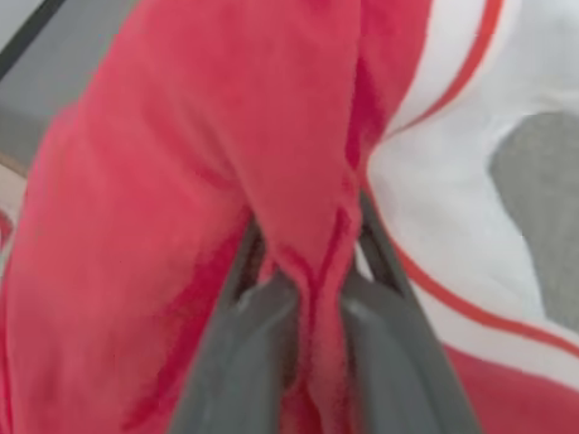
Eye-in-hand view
Question: Please report the distance between the lens and the spot at pixel (107, 8). Use millimeters. Just the number.
Answer: 708

Question: What's the camera depth reading for the spot at pixel (11, 56) in millimeters? Just the number.
Answer: 673

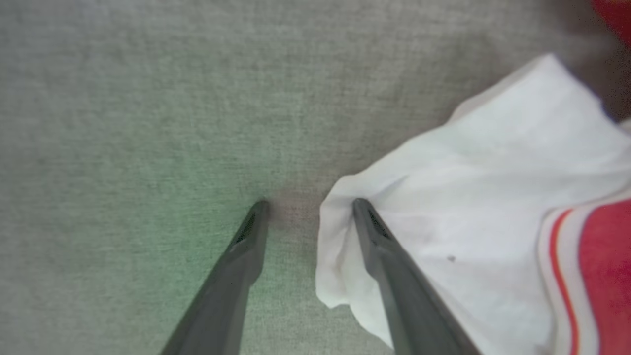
Question: Please report the distance between the lens and the spot at pixel (167, 223). Use millimeters. Just the number.
Answer: 88

Question: What's the camera depth reading for the spot at pixel (106, 222) in millimeters? Just the number.
Answer: 86

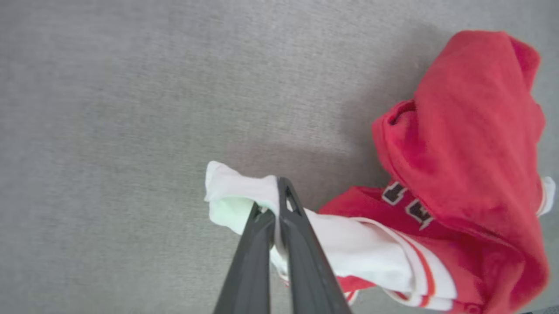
Question: Please report the distance between the lens and the spot at pixel (50, 237). Use millimeters. Just the number.
Answer: 145

Question: What's the camera depth reading for the spot at pixel (463, 45) in millimeters? Just the number.
Answer: 140

